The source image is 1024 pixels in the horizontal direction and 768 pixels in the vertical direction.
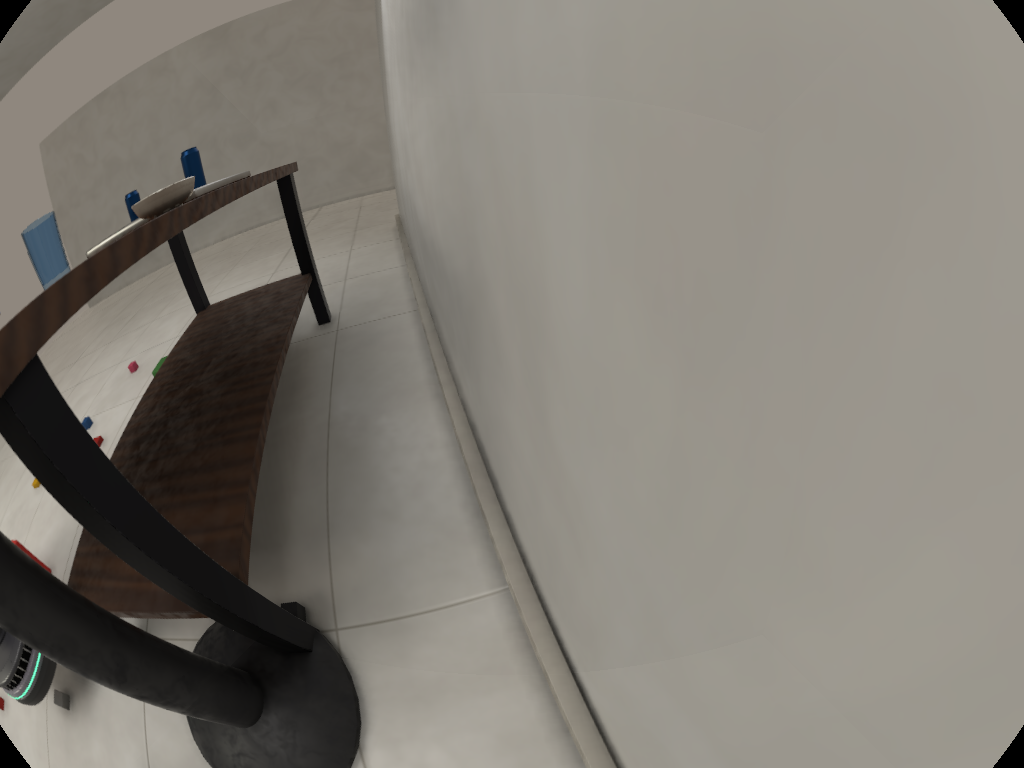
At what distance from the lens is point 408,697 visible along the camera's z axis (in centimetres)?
47.1

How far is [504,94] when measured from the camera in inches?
7.29

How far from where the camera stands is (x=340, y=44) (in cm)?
288.2

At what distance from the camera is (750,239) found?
75 millimetres

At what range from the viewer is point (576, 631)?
36.5 cm

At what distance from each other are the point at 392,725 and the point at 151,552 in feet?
1.60

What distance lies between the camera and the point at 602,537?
0.739 feet

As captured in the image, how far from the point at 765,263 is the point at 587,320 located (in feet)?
0.35

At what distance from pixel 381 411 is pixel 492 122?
3.110 ft

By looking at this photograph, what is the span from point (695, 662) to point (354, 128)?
17.670 ft

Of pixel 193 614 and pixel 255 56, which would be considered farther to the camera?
pixel 255 56

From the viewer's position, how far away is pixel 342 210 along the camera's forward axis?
3661mm

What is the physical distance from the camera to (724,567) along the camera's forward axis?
0.11 meters

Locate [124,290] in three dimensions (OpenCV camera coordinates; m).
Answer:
(-5.730, -1.383, 3.191)

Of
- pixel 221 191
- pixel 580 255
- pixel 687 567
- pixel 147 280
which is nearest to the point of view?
pixel 687 567

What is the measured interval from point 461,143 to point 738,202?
1.077 ft

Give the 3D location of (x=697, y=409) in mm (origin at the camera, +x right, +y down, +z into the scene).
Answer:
(62, 9, 113)

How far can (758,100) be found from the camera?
54 mm

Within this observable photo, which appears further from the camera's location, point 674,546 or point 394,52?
point 394,52

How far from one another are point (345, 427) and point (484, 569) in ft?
1.94

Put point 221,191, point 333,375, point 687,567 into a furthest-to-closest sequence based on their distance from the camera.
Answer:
point 333,375 > point 221,191 > point 687,567

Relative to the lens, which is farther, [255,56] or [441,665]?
[255,56]

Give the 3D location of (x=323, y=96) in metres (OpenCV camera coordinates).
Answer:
(-2.384, -3.635, 3.263)
